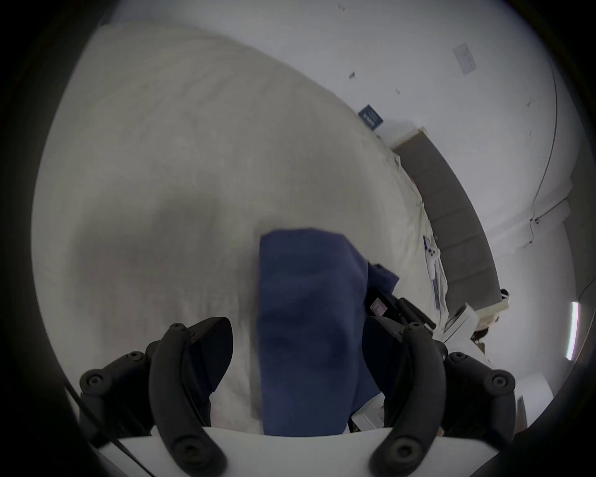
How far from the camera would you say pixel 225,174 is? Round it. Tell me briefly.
Approximately 0.15 meters.
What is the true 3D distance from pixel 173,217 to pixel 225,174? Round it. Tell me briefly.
About 0.07 meters.
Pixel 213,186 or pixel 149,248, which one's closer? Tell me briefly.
Pixel 149,248 is the nearer one.
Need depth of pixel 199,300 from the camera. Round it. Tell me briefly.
The depth is 0.11 meters.
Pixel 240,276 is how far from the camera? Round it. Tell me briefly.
0.13 meters.
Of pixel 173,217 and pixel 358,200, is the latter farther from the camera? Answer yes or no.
yes
